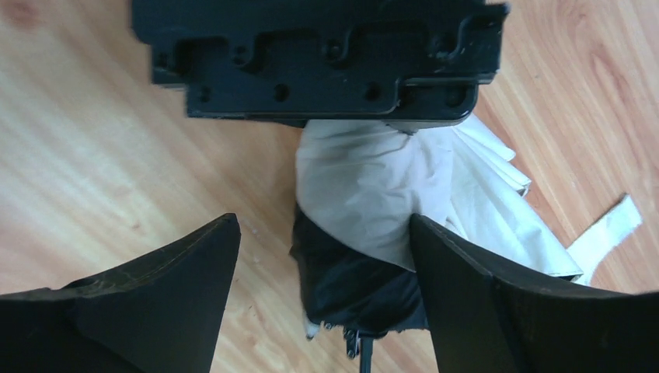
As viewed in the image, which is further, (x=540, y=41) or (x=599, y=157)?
(x=599, y=157)

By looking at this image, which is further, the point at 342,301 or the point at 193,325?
the point at 342,301

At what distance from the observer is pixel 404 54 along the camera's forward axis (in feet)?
0.21

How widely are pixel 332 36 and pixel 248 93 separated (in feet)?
0.08

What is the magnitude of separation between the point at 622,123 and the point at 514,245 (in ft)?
0.55

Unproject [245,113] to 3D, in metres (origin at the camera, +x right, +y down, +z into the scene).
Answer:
(-0.019, -0.016, 0.077)

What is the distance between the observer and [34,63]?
0.455 feet

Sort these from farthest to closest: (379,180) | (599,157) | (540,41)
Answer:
(599,157) > (540,41) > (379,180)

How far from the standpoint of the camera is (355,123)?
12.8 centimetres

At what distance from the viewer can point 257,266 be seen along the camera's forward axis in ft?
0.59

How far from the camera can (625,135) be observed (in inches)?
9.55

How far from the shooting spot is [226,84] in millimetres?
77

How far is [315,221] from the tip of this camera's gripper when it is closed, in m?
0.01

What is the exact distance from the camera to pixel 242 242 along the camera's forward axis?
175mm

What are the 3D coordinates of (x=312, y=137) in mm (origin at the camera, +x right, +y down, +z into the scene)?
(-6, -19, 134)

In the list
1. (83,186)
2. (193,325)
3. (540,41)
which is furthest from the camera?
(540,41)

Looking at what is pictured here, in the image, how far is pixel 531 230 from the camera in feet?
0.51

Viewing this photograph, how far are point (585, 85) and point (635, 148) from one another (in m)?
0.07

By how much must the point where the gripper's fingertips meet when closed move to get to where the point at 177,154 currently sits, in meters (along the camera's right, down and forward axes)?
(-0.065, -0.033, 0.010)

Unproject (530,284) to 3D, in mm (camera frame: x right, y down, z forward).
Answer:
(45, 22, 73)

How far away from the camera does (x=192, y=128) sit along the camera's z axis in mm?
160

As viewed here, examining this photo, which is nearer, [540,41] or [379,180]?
[379,180]

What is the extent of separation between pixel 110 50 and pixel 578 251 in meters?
0.32

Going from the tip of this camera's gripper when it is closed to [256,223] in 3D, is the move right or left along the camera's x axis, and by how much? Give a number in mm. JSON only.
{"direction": "left", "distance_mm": 31}

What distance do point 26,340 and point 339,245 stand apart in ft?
0.32

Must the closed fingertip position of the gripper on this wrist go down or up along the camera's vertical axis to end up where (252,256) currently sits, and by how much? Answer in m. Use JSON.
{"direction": "down", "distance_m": 0.021}
